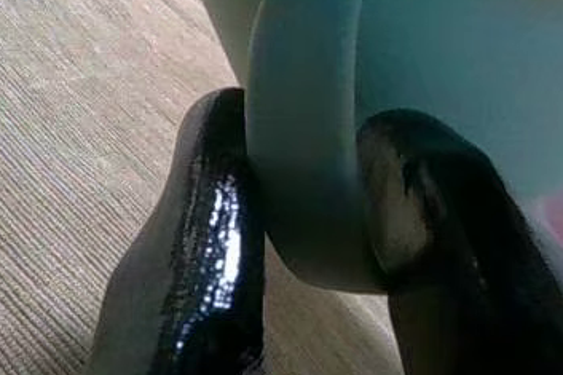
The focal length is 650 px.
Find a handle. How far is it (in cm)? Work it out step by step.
Location: (300, 85)
Edges: (245, 110), (354, 107)
Span in the image = sqrt((354 - 245)^2 + (110 - 107)^2) = 109 px
Physical span ≈ 1.3 cm
Distance from the camera = focal length * physical span / span in the image = 650 * 1.3 / 109 = 7.8 cm
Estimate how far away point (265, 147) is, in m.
0.078
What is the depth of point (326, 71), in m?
0.076
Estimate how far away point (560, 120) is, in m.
0.116
